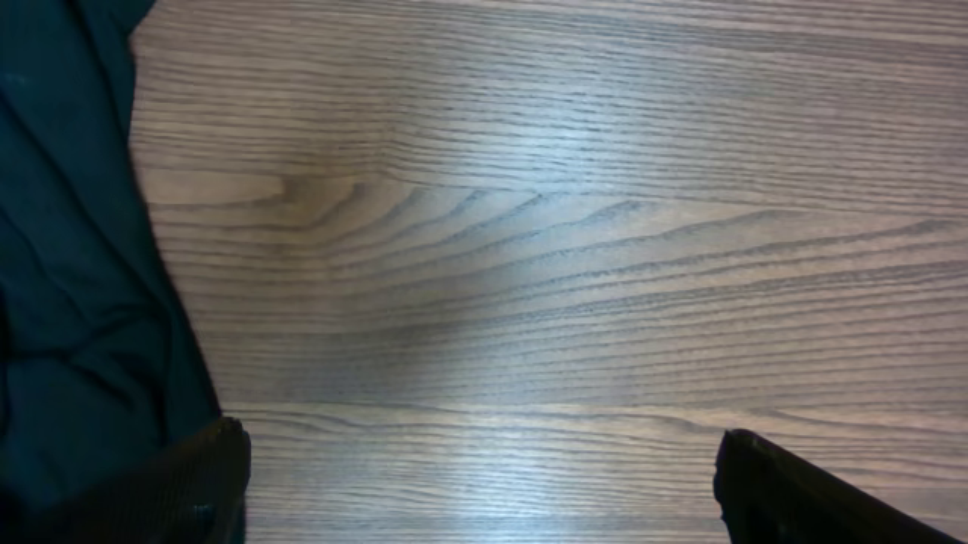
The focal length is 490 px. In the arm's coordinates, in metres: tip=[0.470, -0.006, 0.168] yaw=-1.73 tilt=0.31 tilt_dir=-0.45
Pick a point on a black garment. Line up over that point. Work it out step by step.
Black garment: at (106, 386)
Where the gripper would land: (454, 285)
Error right in the image ≈ -0.178 m
Error up in the image ≈ -0.050 m
Image right, in the arm's axes = (cos(yaw), sin(yaw)) = (cos(-1.73), sin(-1.73)) = (-0.159, -0.987)
Image up, in the arm's axes = (-sin(yaw), cos(yaw)) = (0.987, -0.159)
Move = error right × image right + error up × image up = -0.178 × (-0.159, -0.987) + (-0.050) × (0.987, -0.159) = (-0.021, 0.184) m
New position = tip + move = (0.470, -0.006) + (-0.021, 0.184) = (0.449, 0.178) m
Length of the move = √((-0.021)² + 0.184²) = 0.185 m
Lined up before moving (within 0.02 m)? 0.185 ≥ 0.02, so no
